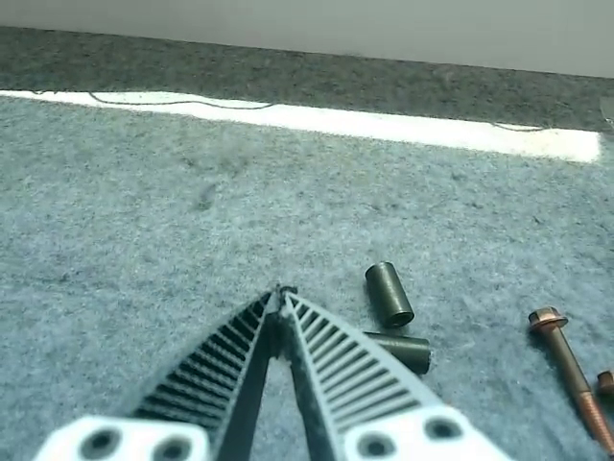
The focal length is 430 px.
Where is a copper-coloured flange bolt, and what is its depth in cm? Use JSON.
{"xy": [606, 376], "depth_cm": 21.9}
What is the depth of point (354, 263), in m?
0.270
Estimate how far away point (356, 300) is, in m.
0.253
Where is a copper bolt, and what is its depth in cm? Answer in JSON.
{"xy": [547, 322], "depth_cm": 23.4}
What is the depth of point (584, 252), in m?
0.289
